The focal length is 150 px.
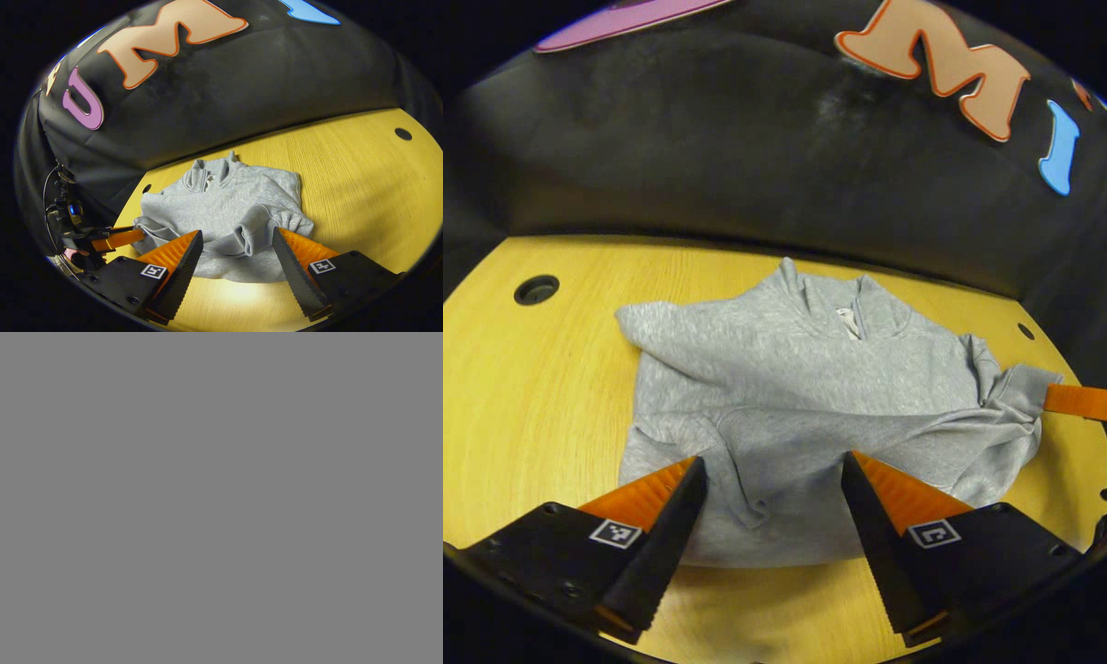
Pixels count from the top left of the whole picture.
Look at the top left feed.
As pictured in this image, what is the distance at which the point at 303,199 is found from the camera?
187 mm

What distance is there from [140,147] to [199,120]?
265 mm

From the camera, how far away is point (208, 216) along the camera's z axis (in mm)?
240

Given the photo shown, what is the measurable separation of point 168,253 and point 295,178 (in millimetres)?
209

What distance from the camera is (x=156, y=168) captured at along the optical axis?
1.983 ft

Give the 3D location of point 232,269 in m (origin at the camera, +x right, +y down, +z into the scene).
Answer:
(0.010, 0.141, 0.137)

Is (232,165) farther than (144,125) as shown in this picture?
No

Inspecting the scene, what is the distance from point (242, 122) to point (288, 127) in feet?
0.40

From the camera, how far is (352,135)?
21.1 centimetres

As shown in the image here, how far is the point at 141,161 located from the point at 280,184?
0.53m

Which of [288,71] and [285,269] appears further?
[288,71]

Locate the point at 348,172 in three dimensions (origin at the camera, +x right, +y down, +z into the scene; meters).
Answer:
(0.198, 0.011, 0.168)

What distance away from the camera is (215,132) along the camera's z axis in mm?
397

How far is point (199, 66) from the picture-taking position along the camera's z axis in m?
0.27

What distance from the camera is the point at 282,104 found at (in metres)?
0.30

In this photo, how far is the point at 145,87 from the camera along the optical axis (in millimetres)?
305

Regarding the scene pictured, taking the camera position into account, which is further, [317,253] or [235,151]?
[235,151]
